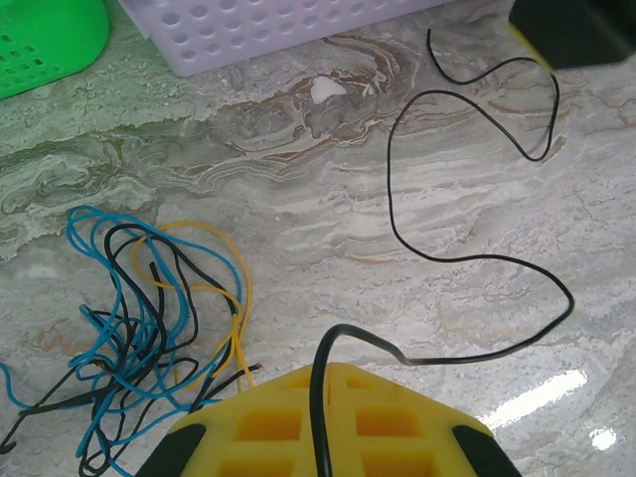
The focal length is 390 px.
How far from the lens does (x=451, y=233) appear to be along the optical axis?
23.1 centimetres

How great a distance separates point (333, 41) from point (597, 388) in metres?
0.26

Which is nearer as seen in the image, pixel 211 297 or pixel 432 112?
pixel 211 297

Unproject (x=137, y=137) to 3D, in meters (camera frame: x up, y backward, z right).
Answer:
(0.063, -0.239, -0.114)

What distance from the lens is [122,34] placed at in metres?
0.25

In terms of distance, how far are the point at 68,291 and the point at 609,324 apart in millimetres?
311

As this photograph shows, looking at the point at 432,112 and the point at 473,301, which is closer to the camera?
the point at 473,301

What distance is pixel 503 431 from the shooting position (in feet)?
0.69

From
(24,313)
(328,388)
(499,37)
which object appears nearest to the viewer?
(328,388)

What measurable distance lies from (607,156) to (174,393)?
294 mm

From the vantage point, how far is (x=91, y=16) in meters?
0.22

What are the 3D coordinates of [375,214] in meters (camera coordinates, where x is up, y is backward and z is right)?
(0.015, -0.232, 0.031)

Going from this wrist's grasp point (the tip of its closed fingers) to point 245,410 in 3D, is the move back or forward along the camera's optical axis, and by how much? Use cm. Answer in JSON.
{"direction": "back", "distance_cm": 2.4}

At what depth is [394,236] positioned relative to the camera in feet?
0.75

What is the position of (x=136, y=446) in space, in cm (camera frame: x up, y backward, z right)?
(-11.0, -20.5, -9.9)

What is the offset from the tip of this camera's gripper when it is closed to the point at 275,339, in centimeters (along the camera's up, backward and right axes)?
(-2.1, -12.4, -2.8)

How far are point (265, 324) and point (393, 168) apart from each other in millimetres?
119

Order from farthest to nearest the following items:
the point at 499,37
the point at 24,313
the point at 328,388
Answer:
the point at 499,37 > the point at 24,313 > the point at 328,388

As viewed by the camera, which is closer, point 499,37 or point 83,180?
point 83,180

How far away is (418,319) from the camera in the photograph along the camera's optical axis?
221 millimetres

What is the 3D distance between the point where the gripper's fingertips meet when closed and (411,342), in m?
0.14

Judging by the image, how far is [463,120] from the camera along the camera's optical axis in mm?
245

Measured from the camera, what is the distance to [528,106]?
248 millimetres

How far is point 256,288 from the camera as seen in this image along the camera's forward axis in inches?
8.76

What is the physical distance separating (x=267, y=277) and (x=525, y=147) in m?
0.18

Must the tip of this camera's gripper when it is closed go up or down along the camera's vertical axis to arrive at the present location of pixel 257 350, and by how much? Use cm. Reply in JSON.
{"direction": "down", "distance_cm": 2.7}

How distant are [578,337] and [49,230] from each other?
31.3cm
